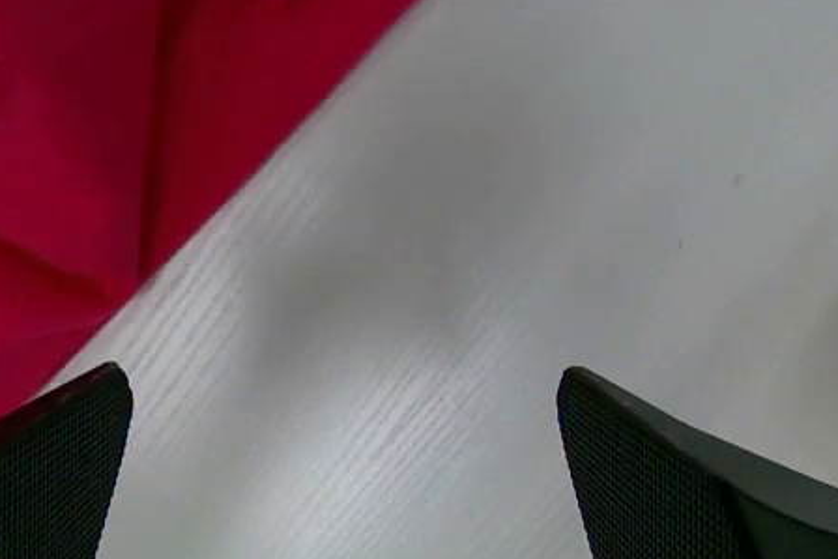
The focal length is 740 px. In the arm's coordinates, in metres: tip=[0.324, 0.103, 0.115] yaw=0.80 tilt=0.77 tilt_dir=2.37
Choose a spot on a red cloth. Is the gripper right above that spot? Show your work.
Red cloth: at (19, 70)
Spot straight below the gripper: (342, 312)
Error right in the image ≈ -0.077 m
Error up in the image ≈ 0.068 m
Image right, in the arm's axes = (cos(yaw), sin(yaw)) = (cos(0.80), sin(0.80)) = (0.697, 0.717)
Image up, in the arm's axes = (-sin(yaw), cos(yaw)) = (-0.717, 0.697)
Move = error right × image right + error up × image up = -0.077 × (0.697, 0.717) + 0.068 × (-0.717, 0.697) = (-0.102, -0.008) m
Target = tip + move = (0.324, 0.103) + (-0.102, -0.008) = (0.222, 0.095) m
Length of the move = √((-0.102)² + (-0.008)²) = 0.102 m
Lined up (within 0.02 m)? 0.102 ≥ 0.02, so no
